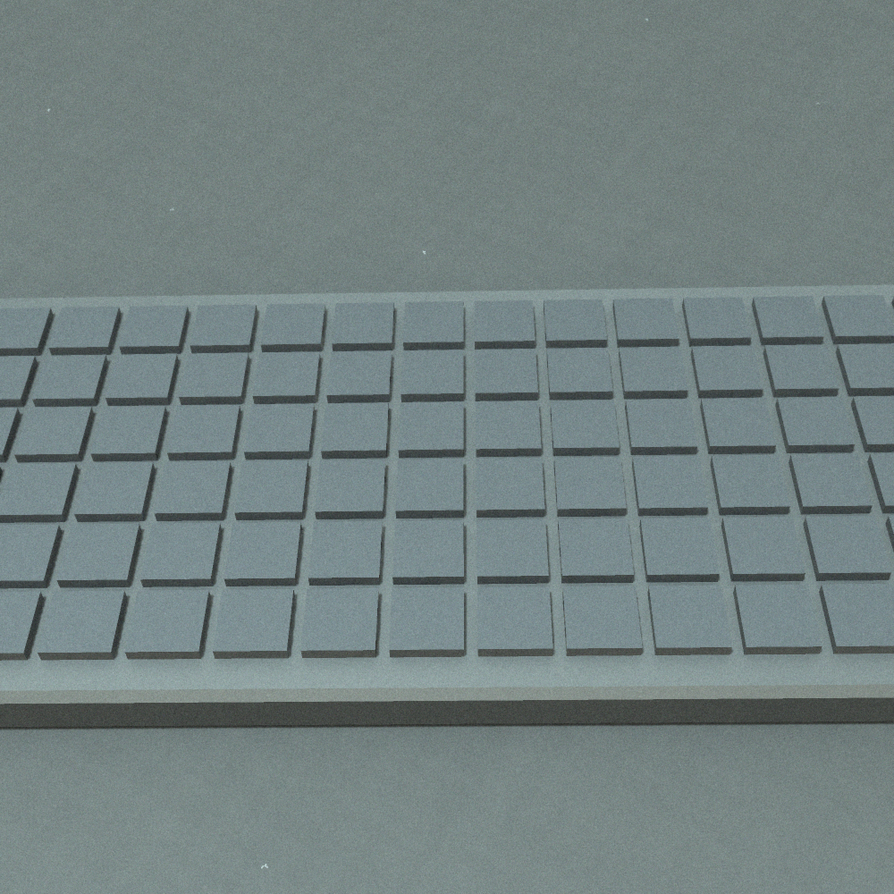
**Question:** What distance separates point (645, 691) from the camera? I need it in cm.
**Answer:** 25.7

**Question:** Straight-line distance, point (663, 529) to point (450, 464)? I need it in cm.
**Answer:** 5.3

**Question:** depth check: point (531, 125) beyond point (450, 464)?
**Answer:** yes

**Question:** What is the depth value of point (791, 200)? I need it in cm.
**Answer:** 38.7

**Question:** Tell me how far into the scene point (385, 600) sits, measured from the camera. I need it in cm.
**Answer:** 27.3

